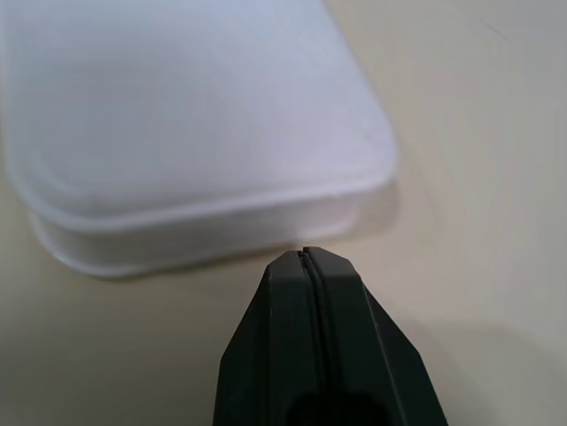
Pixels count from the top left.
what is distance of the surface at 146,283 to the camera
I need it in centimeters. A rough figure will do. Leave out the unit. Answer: 9
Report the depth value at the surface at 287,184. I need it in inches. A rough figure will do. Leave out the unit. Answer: 3
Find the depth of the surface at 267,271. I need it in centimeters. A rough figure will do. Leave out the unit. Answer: 8
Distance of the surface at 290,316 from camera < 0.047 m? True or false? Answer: false
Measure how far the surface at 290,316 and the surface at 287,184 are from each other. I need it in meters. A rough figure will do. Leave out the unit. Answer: 0.03
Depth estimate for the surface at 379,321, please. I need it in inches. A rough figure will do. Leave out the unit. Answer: 3
